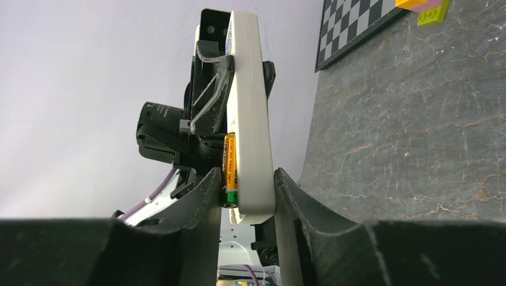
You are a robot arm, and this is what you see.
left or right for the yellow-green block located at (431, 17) Right
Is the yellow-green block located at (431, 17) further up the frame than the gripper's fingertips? Yes
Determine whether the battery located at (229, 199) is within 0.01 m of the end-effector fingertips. No
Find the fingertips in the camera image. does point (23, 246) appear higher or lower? Lower
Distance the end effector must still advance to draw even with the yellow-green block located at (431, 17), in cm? 24.2 cm
